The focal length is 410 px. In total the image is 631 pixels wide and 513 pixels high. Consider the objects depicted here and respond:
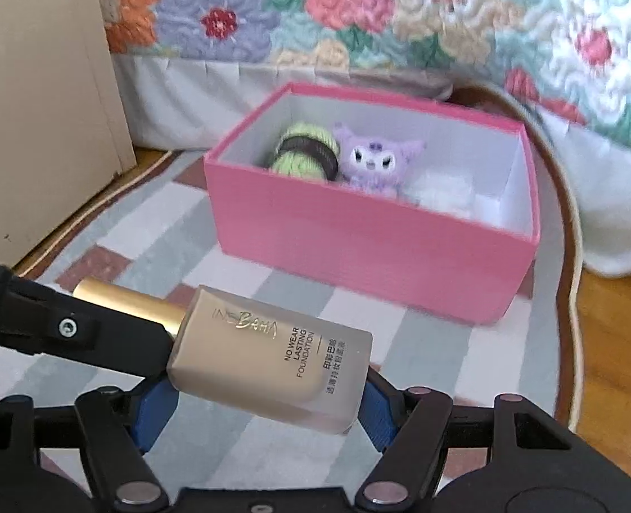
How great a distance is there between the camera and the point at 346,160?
43.2 cm

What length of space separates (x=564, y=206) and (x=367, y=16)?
305 mm

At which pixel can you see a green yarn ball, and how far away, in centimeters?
(303, 150), 40.7 centimeters

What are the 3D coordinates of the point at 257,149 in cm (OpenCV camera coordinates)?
(-5.8, -11.0, 42.0)

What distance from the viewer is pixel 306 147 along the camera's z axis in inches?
16.17

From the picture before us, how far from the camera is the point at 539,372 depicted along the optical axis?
0.311m

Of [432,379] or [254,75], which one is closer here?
[432,379]

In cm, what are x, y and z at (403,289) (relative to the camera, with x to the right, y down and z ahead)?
(7.4, 2.7, 34.5)

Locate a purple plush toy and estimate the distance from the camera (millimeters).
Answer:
[374, 158], 422 millimeters

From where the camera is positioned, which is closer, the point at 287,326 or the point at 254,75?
the point at 287,326

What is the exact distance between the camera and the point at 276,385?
10.3cm

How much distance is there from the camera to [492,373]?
311mm

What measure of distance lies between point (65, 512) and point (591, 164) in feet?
1.534

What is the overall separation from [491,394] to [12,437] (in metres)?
0.318

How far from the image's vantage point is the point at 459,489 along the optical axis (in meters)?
0.056

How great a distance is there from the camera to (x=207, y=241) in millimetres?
413

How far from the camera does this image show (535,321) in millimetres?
350

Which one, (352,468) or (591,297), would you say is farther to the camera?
(591,297)

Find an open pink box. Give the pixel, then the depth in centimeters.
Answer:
[368,248], 32.8 centimeters
